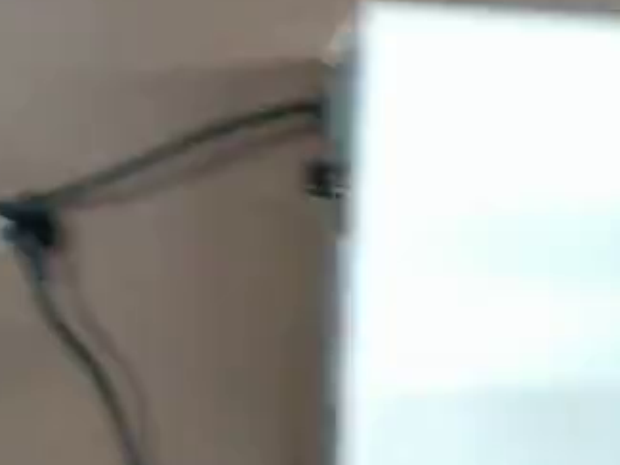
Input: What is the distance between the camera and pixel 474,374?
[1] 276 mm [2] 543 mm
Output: 1
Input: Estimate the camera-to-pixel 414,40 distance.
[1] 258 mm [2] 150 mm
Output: 1
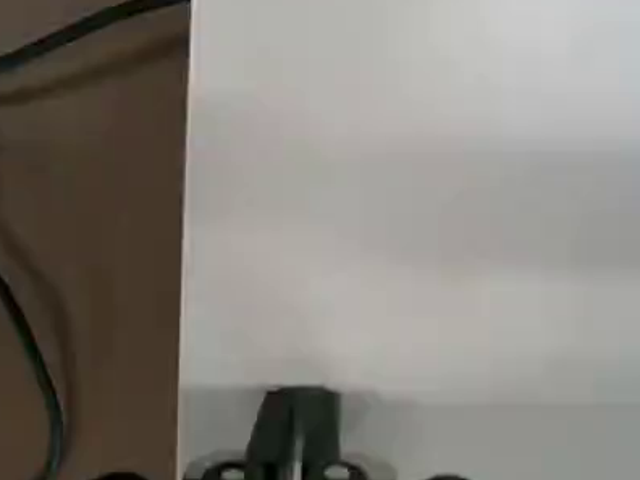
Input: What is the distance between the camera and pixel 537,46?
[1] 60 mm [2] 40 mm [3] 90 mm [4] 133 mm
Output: 4
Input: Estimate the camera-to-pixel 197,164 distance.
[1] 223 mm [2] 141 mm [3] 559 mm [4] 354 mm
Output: 2
